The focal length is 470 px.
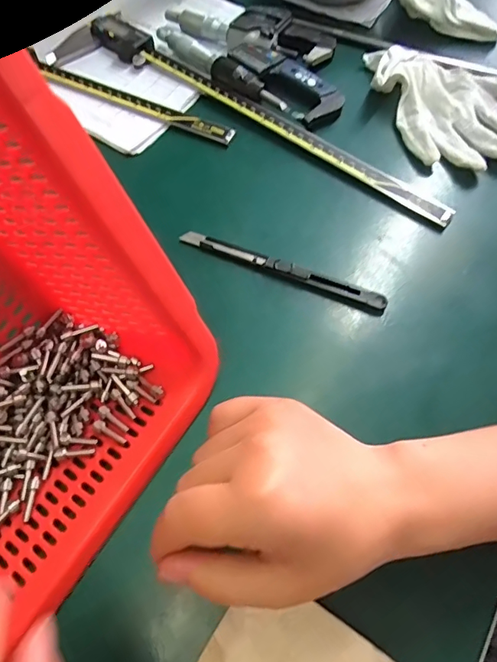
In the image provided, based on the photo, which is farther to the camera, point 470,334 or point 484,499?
point 470,334

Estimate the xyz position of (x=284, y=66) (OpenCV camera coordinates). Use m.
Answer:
(0.032, -0.230, 0.405)

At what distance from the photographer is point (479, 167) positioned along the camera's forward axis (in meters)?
0.357

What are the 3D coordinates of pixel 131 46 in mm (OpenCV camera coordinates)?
(-103, -252, 413)

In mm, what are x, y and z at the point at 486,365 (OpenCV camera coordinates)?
(154, 23, 302)

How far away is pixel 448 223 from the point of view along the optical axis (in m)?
0.343

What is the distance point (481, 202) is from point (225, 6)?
311mm

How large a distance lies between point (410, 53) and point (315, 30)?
91mm

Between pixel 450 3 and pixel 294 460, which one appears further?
pixel 450 3

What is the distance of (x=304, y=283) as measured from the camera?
32.3 cm

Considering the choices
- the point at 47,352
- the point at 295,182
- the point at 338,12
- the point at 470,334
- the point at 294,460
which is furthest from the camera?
the point at 338,12

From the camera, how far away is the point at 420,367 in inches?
12.09

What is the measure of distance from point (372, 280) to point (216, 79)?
22.8 cm

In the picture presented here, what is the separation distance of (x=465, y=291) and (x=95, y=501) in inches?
10.73

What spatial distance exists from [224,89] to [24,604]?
1.283ft

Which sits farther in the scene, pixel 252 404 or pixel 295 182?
pixel 295 182

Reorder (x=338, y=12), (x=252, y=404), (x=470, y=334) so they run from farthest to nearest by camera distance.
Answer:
1. (x=338, y=12)
2. (x=470, y=334)
3. (x=252, y=404)

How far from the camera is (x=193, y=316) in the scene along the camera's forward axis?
0.258m

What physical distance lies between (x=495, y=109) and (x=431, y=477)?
32.4 centimetres

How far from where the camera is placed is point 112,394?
0.915 feet

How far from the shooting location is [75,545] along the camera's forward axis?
0.241 m

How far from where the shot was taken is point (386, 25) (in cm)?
47.5

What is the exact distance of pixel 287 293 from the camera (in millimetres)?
323
